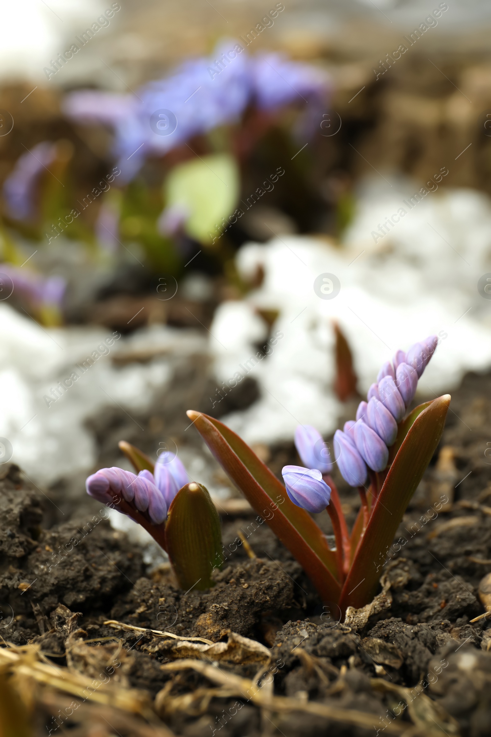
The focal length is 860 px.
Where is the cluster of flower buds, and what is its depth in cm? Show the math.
Location: (381, 413)
Endpoints: (344, 478), (431, 335)
Span in the image = √((431 − 344)² + (478 − 335)²) = 167 px
True span ≈ 3.6 cm
Depth = focal length × true span / span in the image = 860 × 3.6 / 167 = 18.5 cm
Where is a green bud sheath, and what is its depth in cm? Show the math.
Location: (194, 537)
Endpoints: (191, 483), (196, 588)
Span in the image = √((196 − 191)² + (588 − 483)²) = 105 px
True span ≈ 2.4 cm
Depth = focal length × true span / span in the image = 860 × 2.4 / 105 = 19.7 cm
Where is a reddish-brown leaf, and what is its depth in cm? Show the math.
Location: (272, 503)
Endpoints: (191, 411), (339, 590)
Span in the image = √((339 − 191)² + (590 − 411)²) = 232 px
True span ≈ 5.2 cm
Depth = focal length × true span / span in the image = 860 × 5.2 / 232 = 19.3 cm
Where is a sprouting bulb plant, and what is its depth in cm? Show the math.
Location: (360, 461)
Endpoints: (289, 547), (435, 337)
Span in the image = √((435 − 289)² + (547 − 337)²) = 256 px
True span ≈ 5.6 cm
Depth = focal length × true span / span in the image = 860 × 5.6 / 256 = 18.8 cm
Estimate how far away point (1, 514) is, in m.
0.203
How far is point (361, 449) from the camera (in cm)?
18.4
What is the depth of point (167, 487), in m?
0.193
